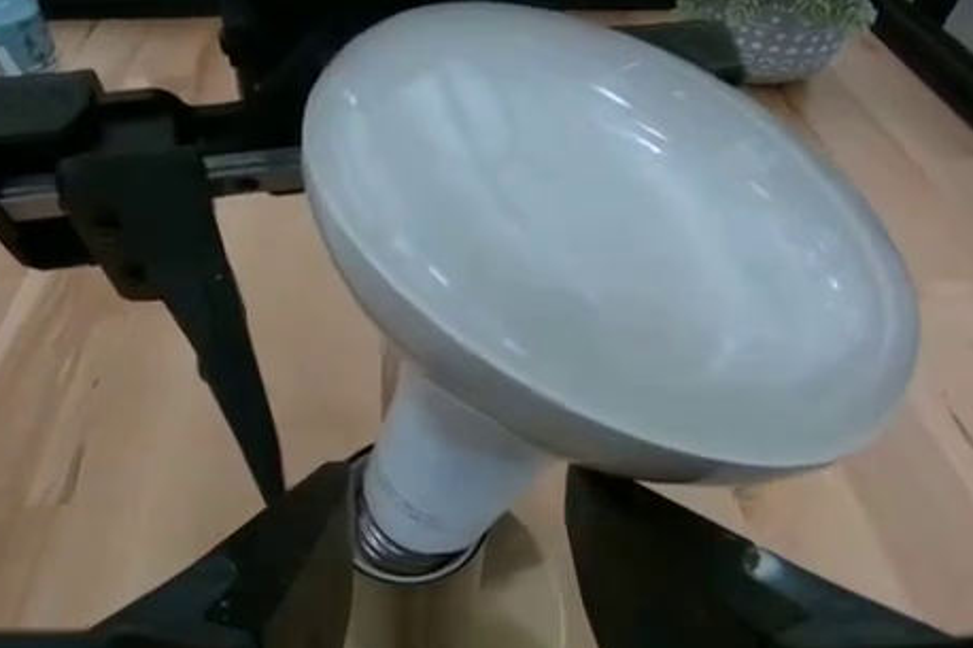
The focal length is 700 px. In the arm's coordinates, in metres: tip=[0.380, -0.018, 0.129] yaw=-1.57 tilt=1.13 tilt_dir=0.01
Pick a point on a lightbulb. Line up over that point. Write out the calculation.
Lightbulb: pixel (623, 270)
Where the gripper would land: (463, 487)
Offset right in the image: about 0.016 m
Offset up in the image: about 0.000 m
Image right, in the arm's axes = (cos(yaw), sin(yaw)) = (cos(-1.57), sin(-1.57)) = (0.001, -1.000)
Image up, in the arm's axes = (-sin(yaw), cos(yaw)) = (1.000, 0.001)
Move = offset right * image right + offset up * image up = 0.016 * (0.001, -1.000) + 0.000 * (1.000, 0.001) = (0.000, -0.016) m
Goal = tip + move = (0.380, -0.018) + (0.000, -0.016) = (0.380, -0.034) m
Distance to move = sqrt(0.000^2 + (-0.016)^2) = 0.016 m
Lined up already (within 0.02 m)? 0.016 < 0.02, so yes
